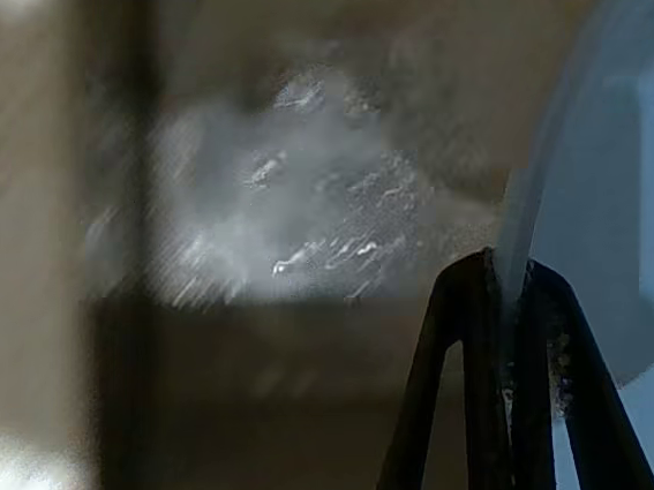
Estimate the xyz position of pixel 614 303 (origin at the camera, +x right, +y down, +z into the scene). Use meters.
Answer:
(0.055, 0.011, 0.139)

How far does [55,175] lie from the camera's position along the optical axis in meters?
0.15

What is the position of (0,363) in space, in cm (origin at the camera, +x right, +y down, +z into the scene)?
(-6.5, 2.4, 15.8)

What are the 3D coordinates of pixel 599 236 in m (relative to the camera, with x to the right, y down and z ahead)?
(0.050, -0.002, 0.134)

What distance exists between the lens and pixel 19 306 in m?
0.16

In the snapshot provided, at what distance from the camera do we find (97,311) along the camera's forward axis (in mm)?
165

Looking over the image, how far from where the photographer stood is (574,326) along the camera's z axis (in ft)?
0.35

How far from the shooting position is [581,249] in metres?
0.13

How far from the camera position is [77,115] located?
0.16 meters

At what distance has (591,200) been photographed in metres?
0.13

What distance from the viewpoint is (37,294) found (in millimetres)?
157

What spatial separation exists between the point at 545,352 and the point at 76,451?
0.11 m

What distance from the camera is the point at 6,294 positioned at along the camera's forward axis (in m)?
0.16
